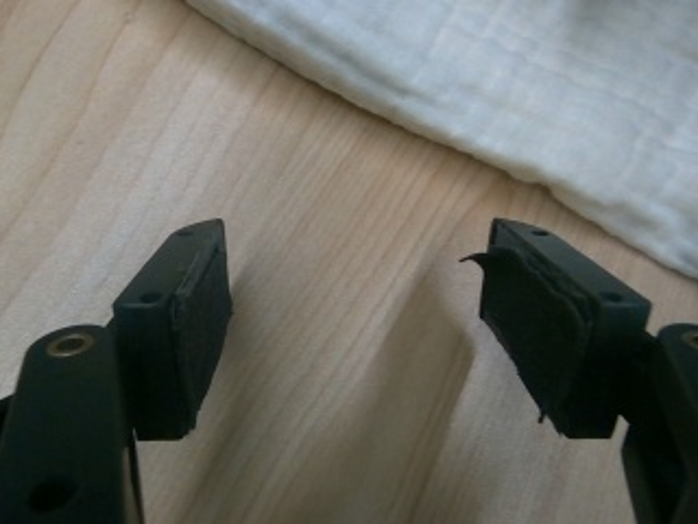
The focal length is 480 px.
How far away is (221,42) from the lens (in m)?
0.130

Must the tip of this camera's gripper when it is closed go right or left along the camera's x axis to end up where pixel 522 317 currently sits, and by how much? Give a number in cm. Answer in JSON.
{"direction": "right", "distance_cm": 2.7}

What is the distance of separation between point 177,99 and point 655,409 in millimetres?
121

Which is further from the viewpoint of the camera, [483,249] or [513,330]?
[483,249]

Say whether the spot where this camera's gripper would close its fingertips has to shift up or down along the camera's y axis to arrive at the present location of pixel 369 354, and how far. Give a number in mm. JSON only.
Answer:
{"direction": "down", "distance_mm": 19}

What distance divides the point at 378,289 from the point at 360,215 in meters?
0.020

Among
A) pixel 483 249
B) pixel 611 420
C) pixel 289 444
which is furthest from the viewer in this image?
pixel 483 249

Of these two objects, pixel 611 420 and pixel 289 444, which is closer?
pixel 611 420

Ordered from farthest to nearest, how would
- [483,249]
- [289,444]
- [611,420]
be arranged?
[483,249] → [289,444] → [611,420]

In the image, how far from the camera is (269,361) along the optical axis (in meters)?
0.105

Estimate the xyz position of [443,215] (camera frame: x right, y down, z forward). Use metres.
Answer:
(0.024, -0.012, 0.123)

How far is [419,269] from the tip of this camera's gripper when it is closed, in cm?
1.5

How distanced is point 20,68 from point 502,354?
0.143 meters

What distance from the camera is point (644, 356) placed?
0.229ft

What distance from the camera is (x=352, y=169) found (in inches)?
4.85

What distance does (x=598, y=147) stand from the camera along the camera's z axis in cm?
12.5

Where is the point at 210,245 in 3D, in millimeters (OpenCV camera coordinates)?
(-25, -3, 83)

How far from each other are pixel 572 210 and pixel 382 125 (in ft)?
0.181

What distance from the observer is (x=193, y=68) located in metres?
0.126

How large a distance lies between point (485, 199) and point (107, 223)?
9.5 cm

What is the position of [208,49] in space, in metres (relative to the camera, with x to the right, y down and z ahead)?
(-0.039, -0.059, 0.129)

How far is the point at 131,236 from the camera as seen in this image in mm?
109

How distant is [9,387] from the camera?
0.312 feet

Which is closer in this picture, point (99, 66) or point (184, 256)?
point (184, 256)

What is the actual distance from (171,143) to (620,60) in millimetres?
120

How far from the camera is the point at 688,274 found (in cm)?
12.7

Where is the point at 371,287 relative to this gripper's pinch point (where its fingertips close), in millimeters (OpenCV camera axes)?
(2, 4, 2)
